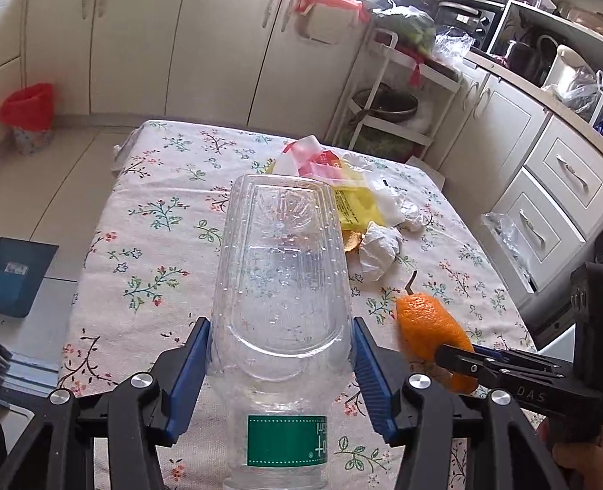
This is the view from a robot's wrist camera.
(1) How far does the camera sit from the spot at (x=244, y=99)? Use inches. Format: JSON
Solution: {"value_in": 44}
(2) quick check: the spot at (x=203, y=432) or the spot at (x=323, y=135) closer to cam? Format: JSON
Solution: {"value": "spot at (x=203, y=432)"}
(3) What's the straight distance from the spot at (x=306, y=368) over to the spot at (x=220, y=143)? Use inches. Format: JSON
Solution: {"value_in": 13}
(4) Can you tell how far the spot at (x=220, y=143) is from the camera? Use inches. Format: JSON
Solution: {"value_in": 14}
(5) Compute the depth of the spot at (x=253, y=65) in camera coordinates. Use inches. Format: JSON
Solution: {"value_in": 40}
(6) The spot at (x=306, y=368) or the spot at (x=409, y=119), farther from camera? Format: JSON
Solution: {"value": "spot at (x=409, y=119)"}
